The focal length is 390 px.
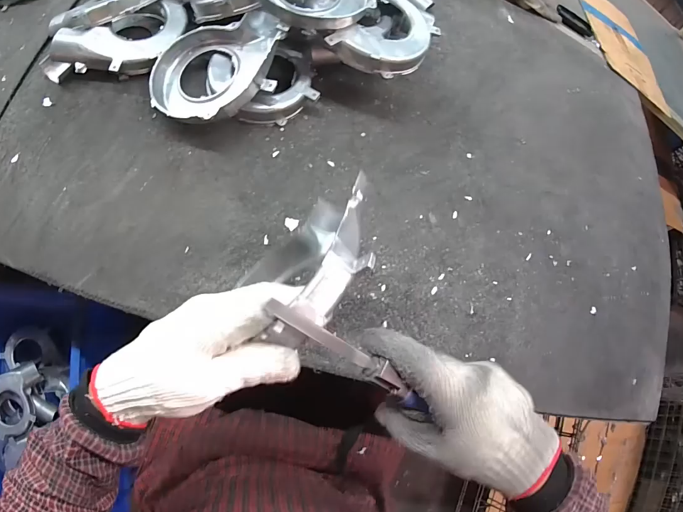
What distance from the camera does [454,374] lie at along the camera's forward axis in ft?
0.857

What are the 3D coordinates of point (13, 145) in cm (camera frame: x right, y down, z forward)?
(-45.2, -16.1, 38.3)

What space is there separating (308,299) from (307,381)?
1.068 ft

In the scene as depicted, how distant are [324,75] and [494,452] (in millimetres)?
498

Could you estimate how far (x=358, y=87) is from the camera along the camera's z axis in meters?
0.513

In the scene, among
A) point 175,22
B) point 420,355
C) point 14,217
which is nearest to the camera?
point 420,355

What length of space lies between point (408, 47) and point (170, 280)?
402 mm

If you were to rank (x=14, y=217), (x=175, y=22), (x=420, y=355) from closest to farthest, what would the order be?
(x=420, y=355)
(x=14, y=217)
(x=175, y=22)

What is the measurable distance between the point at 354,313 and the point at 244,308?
20.3 centimetres

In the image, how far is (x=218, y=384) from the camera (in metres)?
0.232

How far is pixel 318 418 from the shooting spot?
544 mm

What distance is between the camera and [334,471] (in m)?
0.462

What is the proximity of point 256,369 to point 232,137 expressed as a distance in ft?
1.027

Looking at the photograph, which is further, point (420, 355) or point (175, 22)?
point (175, 22)

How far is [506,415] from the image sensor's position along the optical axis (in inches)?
9.86

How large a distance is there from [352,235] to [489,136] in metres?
0.363

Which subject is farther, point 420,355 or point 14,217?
point 14,217

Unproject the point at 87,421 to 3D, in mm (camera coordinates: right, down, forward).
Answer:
(-174, 121, 213)

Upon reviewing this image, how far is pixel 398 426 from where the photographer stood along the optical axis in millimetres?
280

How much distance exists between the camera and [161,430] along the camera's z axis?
0.489 m

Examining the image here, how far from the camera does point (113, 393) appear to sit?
217mm

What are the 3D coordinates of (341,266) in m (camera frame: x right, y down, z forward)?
(0.000, 0.007, 0.273)
